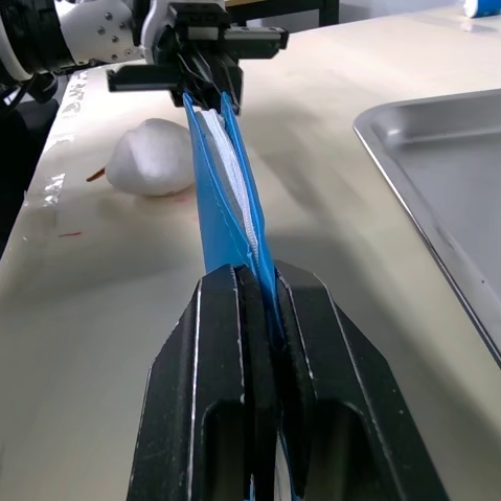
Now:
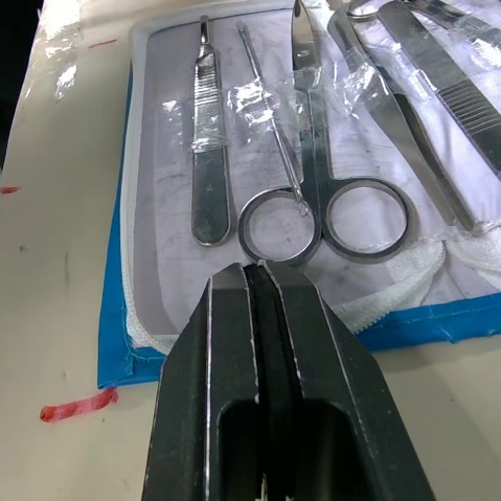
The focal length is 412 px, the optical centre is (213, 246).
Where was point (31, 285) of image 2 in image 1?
out of view
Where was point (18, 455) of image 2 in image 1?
out of view
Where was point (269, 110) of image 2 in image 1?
hidden
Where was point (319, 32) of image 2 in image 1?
hidden
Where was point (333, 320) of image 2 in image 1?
on the gripper
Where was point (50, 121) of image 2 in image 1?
[12, 316]
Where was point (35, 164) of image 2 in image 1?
out of view
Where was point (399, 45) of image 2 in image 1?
hidden
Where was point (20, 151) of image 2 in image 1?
out of view
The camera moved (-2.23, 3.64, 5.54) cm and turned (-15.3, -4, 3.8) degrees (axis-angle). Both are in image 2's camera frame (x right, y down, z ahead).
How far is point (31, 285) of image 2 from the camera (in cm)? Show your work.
Same point in image 1: out of view, so can't triangulate
Depth ~ 12.1 cm
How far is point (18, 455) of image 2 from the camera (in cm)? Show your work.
Same point in image 1: out of view, so can't triangulate
Depth ~ 9.3 cm
